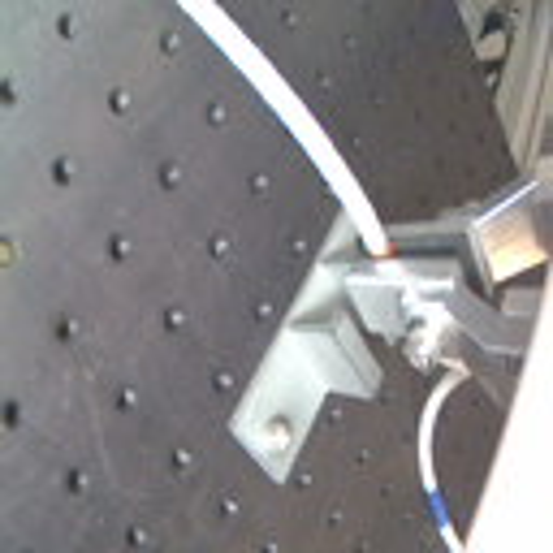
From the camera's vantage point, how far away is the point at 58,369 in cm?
12.3

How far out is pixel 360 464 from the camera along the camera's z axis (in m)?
0.196

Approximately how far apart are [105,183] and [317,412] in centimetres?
10.6

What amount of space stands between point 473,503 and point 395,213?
0.511 feet

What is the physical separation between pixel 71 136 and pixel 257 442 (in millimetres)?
101

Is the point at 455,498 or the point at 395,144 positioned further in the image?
the point at 455,498

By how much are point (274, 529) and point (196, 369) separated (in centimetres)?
6.0

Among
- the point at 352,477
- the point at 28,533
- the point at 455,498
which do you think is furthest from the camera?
the point at 455,498

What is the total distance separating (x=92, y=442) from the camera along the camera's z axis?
0.420ft

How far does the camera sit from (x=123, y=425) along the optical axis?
0.134 m

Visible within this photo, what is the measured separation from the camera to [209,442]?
0.499 ft

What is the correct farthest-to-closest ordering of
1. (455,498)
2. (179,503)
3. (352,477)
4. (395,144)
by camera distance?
1. (455,498)
2. (395,144)
3. (352,477)
4. (179,503)

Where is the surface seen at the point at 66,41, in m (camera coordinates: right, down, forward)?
(-0.064, -0.055, 0.125)

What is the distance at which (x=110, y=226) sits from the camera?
0.437 ft

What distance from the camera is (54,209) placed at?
0.123 meters

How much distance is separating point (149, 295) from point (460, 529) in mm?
221

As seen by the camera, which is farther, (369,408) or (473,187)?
(473,187)

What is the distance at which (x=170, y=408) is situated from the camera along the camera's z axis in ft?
0.472

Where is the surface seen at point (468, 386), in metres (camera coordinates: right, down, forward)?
(0.118, 0.050, 0.253)

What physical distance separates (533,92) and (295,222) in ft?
1.093

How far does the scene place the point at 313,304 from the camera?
17.6 cm

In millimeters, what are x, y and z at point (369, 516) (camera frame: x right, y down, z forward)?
(46, 85, 200)

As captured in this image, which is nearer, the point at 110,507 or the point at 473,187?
the point at 110,507
